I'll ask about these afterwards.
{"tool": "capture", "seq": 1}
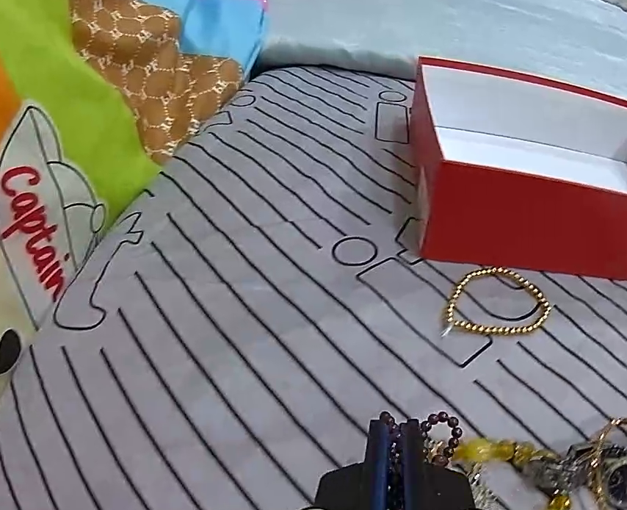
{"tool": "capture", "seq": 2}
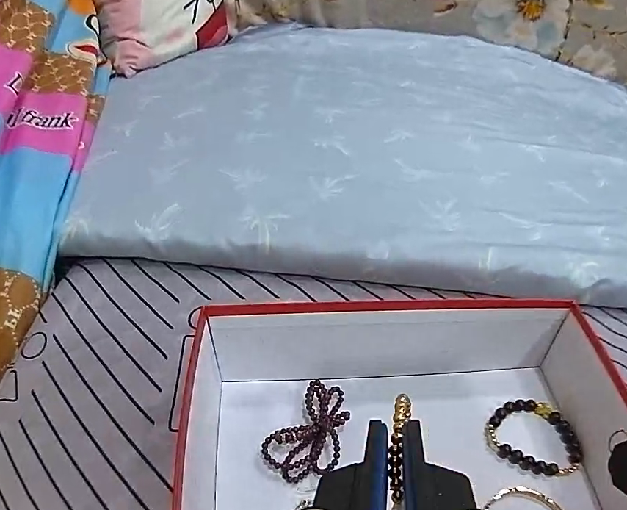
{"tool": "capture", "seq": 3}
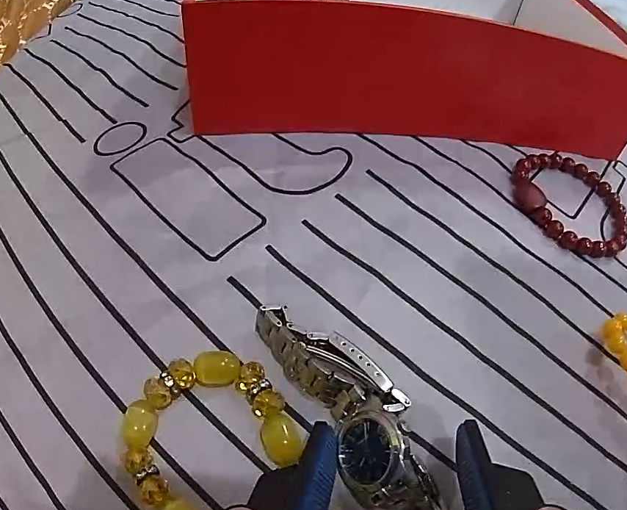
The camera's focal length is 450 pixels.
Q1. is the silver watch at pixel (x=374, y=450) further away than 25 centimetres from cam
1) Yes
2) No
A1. 2) No

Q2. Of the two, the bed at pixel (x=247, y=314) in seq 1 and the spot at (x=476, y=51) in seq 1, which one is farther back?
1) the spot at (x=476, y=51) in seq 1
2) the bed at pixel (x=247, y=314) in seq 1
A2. 1) the spot at (x=476, y=51) in seq 1

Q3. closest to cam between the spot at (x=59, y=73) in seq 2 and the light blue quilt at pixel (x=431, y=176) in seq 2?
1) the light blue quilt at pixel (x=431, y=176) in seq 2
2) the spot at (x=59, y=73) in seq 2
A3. 1) the light blue quilt at pixel (x=431, y=176) in seq 2

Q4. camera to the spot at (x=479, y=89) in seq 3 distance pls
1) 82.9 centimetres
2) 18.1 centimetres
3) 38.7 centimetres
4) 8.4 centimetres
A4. 2) 18.1 centimetres

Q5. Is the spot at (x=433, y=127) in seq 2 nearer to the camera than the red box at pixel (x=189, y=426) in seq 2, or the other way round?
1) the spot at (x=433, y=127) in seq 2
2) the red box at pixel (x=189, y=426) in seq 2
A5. 2) the red box at pixel (x=189, y=426) in seq 2

